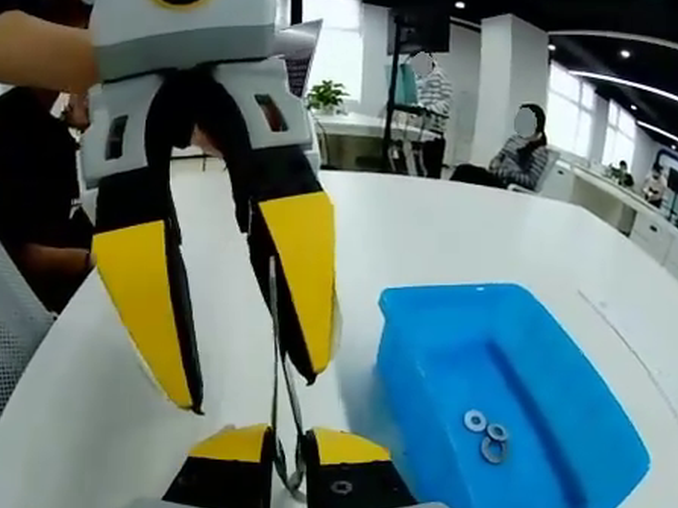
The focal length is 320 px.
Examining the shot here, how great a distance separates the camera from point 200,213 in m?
0.41

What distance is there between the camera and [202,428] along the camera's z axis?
0.14m

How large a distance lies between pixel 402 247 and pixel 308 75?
20.66 inches

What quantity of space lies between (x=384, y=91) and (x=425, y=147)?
7.506ft

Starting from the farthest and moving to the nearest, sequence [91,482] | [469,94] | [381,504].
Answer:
[469,94] > [91,482] > [381,504]

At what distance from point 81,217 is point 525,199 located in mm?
1159

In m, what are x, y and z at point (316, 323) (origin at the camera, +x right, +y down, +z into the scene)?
(-0.005, 0.017, 0.076)

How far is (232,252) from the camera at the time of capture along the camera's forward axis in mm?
319

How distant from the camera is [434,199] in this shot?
0.57 meters

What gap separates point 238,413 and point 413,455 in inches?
3.88

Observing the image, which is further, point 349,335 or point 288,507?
point 349,335

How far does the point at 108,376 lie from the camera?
6.14 inches

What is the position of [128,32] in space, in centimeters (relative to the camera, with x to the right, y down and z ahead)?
(-7.3, -8.7, 7.9)

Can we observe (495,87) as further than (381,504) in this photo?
Yes

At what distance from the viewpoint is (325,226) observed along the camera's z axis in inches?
3.42

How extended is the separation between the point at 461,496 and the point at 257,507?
84mm

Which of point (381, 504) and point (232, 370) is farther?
point (232, 370)

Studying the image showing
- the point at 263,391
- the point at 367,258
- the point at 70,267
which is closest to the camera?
the point at 263,391

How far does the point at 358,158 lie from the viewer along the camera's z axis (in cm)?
277.4

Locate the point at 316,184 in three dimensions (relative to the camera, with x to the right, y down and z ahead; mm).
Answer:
(-6, -21, 93)

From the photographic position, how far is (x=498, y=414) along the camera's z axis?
0.17 meters

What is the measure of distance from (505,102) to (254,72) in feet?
13.99

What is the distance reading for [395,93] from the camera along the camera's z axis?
1.68m
